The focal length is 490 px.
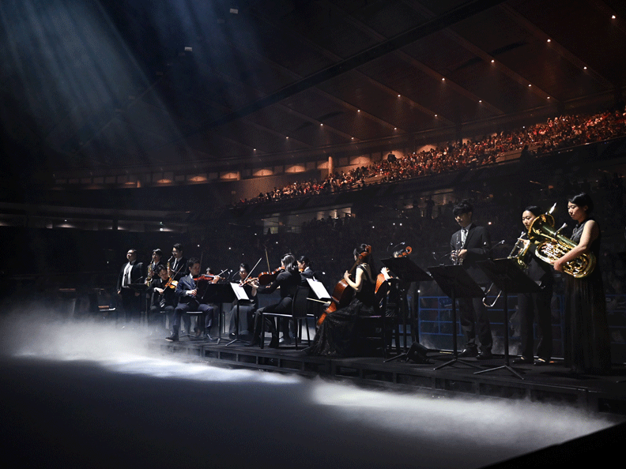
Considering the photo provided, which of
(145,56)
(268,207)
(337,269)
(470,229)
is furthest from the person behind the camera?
(268,207)

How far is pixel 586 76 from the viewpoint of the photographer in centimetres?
1533

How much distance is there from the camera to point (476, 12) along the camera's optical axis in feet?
40.3

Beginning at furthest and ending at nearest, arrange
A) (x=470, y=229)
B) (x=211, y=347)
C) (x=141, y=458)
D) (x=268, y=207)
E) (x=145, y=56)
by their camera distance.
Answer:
(x=268, y=207)
(x=145, y=56)
(x=211, y=347)
(x=470, y=229)
(x=141, y=458)

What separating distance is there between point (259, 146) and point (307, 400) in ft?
63.3

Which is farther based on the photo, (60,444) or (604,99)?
(604,99)

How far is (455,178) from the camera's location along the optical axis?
1160 centimetres

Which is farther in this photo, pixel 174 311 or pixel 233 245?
pixel 233 245

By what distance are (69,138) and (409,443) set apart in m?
20.5

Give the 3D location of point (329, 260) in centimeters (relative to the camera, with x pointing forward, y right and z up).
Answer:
(1114, 37, -58)

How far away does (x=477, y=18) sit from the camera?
13.1 m

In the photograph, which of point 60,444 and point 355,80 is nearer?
point 60,444

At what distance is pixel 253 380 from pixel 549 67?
47.8 feet

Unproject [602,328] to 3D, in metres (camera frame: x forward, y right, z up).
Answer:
(3.65, 2.17, -0.70)

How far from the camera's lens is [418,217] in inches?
438

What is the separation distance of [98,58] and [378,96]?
916cm

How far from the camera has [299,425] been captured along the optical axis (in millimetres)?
3177

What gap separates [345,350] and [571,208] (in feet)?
8.56

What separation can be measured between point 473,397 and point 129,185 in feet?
74.1

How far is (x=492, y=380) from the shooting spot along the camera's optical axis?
3668 millimetres

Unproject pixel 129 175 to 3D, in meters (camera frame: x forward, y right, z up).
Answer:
(23.74, -8.82, 2.83)

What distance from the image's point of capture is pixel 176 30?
12113mm

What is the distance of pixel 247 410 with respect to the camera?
362 cm
